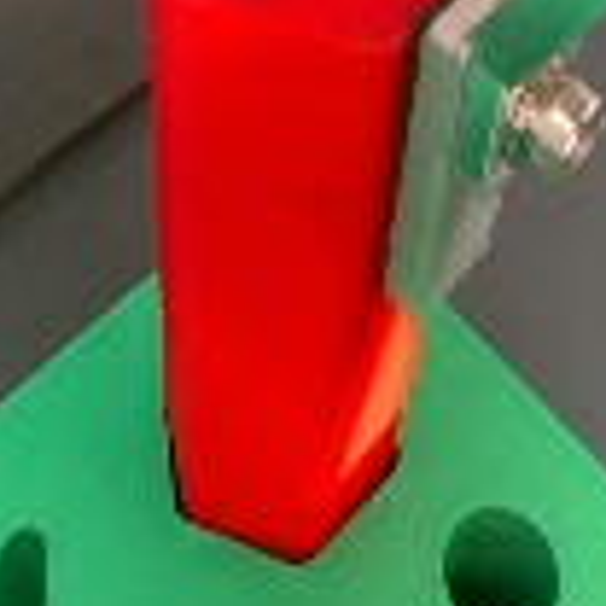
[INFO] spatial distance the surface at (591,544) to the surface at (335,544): 0.050 m
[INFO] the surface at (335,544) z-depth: 0.184 m
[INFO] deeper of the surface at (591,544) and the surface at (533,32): the surface at (591,544)
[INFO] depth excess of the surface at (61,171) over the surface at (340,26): 0.194 m
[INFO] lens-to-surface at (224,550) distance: 0.184 m
